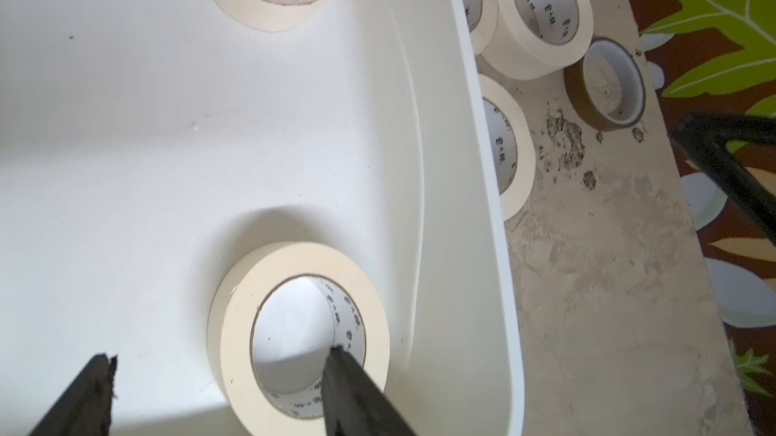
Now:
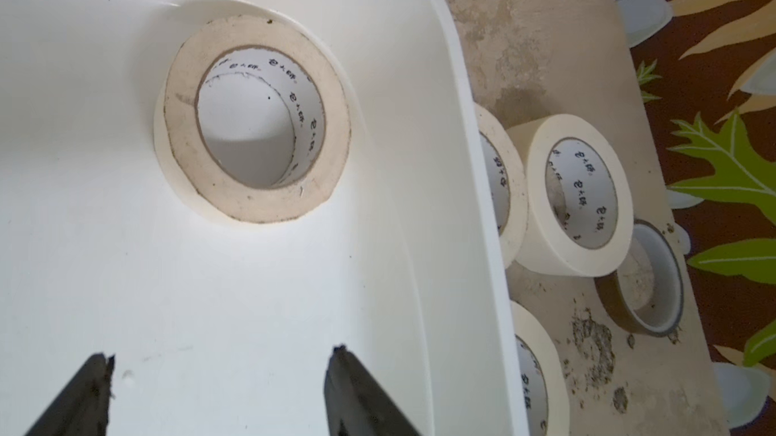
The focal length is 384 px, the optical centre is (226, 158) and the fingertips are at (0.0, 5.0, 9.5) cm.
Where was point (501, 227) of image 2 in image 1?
[473, 21]
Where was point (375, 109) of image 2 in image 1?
out of view
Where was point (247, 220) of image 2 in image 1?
[273, 2]
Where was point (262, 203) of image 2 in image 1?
out of view
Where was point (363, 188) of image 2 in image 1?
out of view
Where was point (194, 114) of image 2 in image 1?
out of view
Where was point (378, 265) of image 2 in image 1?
[375, 49]
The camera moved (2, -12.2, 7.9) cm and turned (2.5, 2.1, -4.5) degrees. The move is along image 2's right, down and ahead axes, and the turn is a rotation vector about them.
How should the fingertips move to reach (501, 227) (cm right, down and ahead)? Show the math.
In image 1: (473, 21)
Lens distortion: small, but non-square pixels can throw off triangulation
Depth by eye: about 26.4 cm
Right of the camera: about 19.0 cm
Down from the camera: about 4.4 cm
From the fingertips = (right, down, depth) - fingertips = (19.0, 4.4, 26.4) - (0.0, 5.0, 9.5) = (19.0, -0.6, 16.9) cm
Between the fingers? no
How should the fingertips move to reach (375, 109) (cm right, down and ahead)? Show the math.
In image 1: out of view, so can't triangulate
Depth by eye: about 24.6 cm
Right of the camera = (x - centre x) * depth / focal length = (375 - 226) * 24.6 / 384 = 9.5 cm
Down from the camera = (y - centre y) * depth / focal length = (109 - 158) * 24.6 / 384 = -3.1 cm
From the fingertips = (right, down, depth) - fingertips = (9.5, -3.1, 24.6) - (0.0, 5.0, 9.5) = (9.5, -8.1, 15.1) cm
Between the fingers? no
